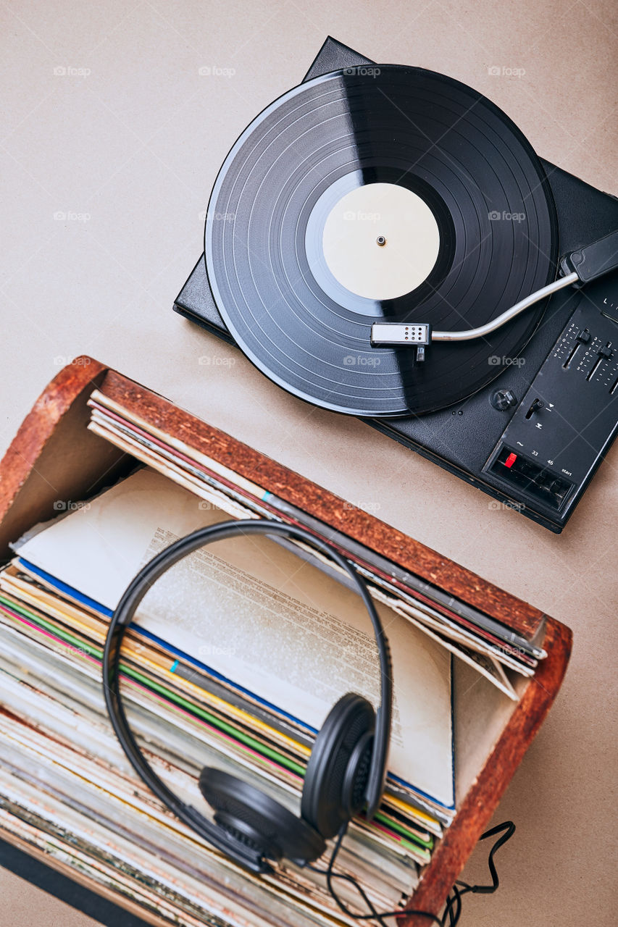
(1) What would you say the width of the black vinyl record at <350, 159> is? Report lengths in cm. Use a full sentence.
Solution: The width of the black vinyl record at <350, 159> is 30.2 cm.
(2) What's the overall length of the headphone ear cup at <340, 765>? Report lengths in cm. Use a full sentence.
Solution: Physically, the headphone ear cup at <340, 765> is about 7.2 cm in length.
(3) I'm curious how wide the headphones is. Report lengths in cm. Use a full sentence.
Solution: The headphones measures 17.7 cm across.
